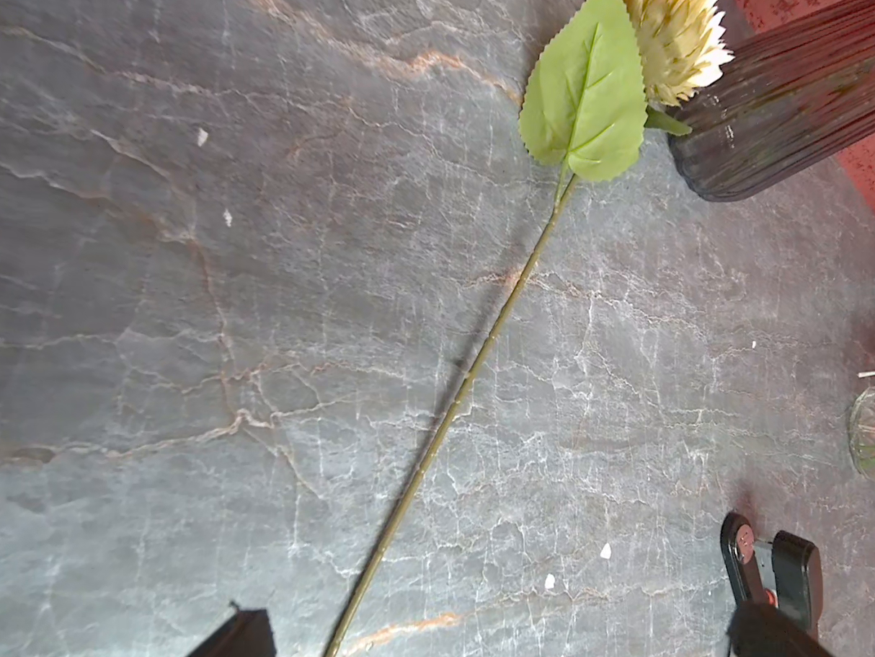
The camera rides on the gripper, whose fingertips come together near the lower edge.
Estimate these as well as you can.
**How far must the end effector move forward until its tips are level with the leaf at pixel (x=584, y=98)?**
9.5 in.

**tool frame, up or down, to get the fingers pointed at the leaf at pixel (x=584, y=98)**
Up.

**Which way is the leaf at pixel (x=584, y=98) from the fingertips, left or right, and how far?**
Right 1.8 in.

